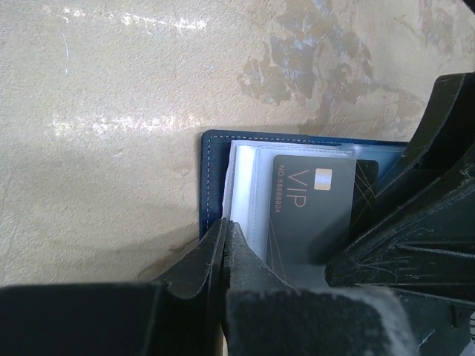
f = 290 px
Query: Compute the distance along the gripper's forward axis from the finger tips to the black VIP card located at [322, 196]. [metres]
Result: The axial distance from the jaws to the black VIP card located at [322, 196] is 0.013 metres.
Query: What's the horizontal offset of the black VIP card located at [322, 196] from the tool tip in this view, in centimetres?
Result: Compared with the fingertips, the black VIP card located at [322, 196] sits off to the side by 5.0 centimetres right.
